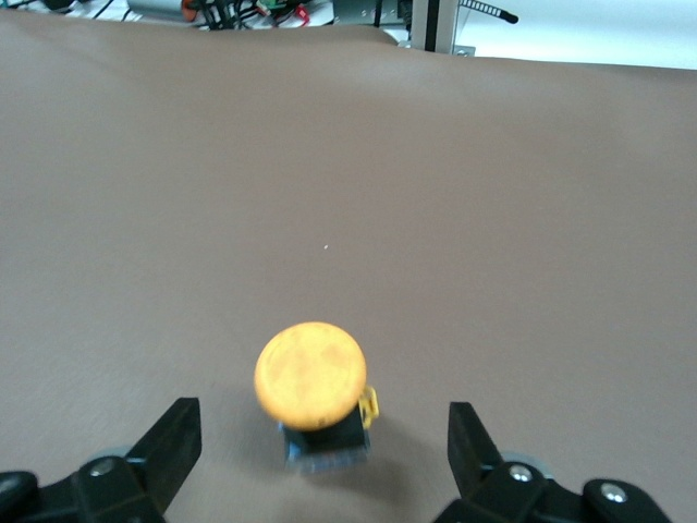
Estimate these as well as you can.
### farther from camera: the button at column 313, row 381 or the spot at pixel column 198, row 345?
The spot at pixel column 198, row 345.

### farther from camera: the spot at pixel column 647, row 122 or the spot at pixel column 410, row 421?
The spot at pixel column 647, row 122.

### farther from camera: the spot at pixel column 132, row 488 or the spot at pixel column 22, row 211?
The spot at pixel column 22, row 211.

